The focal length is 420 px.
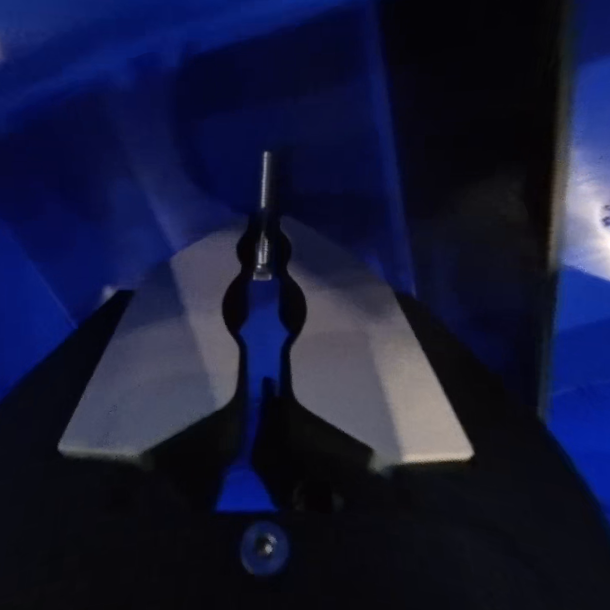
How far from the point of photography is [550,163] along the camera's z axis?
0.07m

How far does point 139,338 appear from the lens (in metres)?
0.08

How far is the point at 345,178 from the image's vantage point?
0.440ft

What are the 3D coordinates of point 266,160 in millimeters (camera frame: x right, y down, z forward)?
(-12, -44, 122)

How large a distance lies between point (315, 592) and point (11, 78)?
6.5 centimetres

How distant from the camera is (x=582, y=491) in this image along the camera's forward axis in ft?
0.22

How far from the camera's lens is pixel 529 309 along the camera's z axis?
0.09 meters

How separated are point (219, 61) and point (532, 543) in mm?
120

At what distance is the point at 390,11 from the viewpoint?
0.10 meters

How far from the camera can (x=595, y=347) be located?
7.74 inches

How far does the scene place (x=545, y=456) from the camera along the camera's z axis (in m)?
0.07

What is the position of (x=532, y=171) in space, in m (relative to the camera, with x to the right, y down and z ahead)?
(0.036, -0.023, 0.071)

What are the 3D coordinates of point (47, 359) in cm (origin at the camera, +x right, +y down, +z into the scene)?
(-4.8, 1.0, 7.6)

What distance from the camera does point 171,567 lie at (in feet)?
0.17
